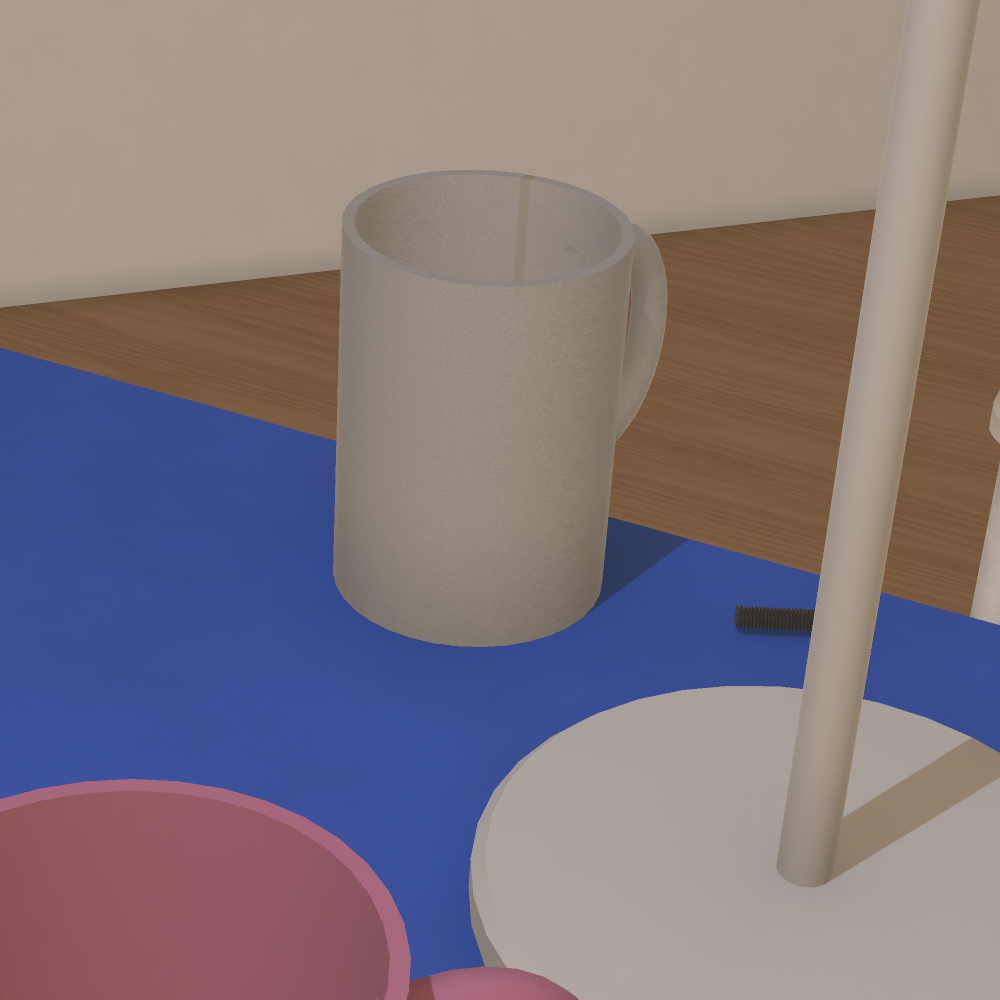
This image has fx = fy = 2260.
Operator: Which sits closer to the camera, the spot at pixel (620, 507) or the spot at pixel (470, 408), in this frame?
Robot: spot at pixel (470, 408)
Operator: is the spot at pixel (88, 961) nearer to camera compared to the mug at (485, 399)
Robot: Yes.
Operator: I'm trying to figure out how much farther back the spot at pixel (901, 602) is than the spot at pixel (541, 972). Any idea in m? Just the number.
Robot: 0.155
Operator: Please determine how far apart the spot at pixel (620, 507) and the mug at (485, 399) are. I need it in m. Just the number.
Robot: 1.955
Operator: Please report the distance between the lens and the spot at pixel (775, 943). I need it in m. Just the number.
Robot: 0.462
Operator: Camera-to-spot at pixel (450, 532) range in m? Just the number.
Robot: 0.558
